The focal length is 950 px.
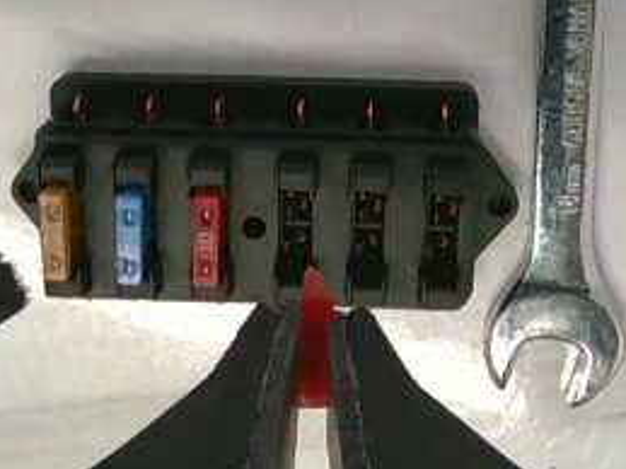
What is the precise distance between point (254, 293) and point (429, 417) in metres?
0.11

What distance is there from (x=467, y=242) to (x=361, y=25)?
0.176ft

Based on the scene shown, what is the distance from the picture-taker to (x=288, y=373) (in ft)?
0.37

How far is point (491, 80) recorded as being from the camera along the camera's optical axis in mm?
212

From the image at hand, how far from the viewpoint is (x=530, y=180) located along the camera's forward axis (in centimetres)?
22.0

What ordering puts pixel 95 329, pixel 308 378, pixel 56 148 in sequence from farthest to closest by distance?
pixel 95 329 > pixel 56 148 > pixel 308 378

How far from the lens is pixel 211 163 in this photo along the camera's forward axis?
0.19m

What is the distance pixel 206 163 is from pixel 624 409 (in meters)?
0.12

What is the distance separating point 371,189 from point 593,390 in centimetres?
8.4

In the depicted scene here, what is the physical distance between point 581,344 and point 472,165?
6.1 cm

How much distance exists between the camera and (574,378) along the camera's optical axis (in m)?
0.23

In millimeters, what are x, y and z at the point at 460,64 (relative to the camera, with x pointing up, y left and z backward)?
(38, -33, -211)

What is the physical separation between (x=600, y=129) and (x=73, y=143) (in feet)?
0.38

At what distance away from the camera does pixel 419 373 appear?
9.39 inches

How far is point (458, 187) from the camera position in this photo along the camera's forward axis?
7.66 inches

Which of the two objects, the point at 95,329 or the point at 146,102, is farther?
the point at 95,329

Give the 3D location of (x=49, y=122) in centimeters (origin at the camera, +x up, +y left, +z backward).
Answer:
(2.4, 5.6, -20.2)

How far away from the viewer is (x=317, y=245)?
19.8 centimetres

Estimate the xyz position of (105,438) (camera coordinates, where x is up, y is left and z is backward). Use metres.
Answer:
(-0.053, 0.054, -0.250)

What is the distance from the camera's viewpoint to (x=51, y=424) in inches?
9.82

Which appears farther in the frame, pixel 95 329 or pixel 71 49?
pixel 95 329

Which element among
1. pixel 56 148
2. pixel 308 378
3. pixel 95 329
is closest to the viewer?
pixel 308 378
